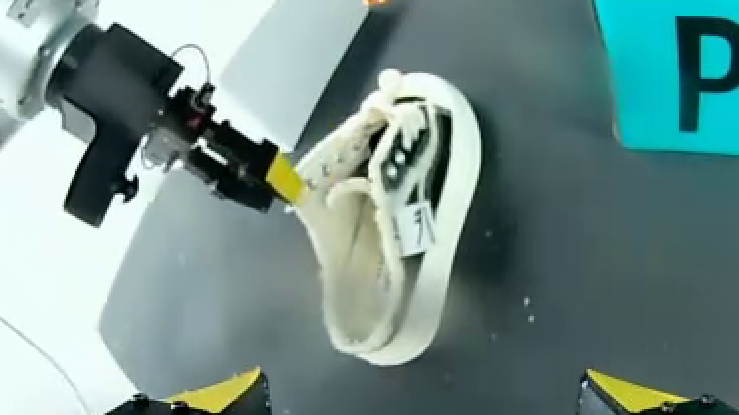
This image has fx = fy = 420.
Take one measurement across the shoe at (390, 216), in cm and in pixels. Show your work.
Actual size ~ 12.1 cm
Edges: (301, 194), (458, 234)
Size in the image = sqrt((458 - 301)**2 + (234 - 194)**2) = 162 px
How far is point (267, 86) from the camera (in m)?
0.460
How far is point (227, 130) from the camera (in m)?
0.253
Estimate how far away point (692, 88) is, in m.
0.218
